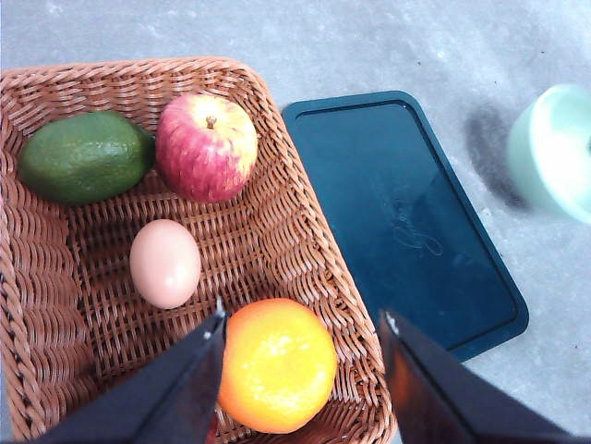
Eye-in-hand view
Q1. If this camera image were flipped horizontally once, which side of the apple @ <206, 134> would the lime-green fruit @ <85, 157> be on: left or right?
A1. right

Q2. If the arm adds an item to the right end of the row formed by the lime-green fruit @ <85, 157> and the orange fruit @ <280, 355>, which one does it go next to, the lime-green fruit @ <85, 157> or the orange fruit @ <280, 355>?
A2. the orange fruit

Q3. What sign is the apple's horizontal offset from centre if rightward counts as positive, negative or positive?
A3. negative

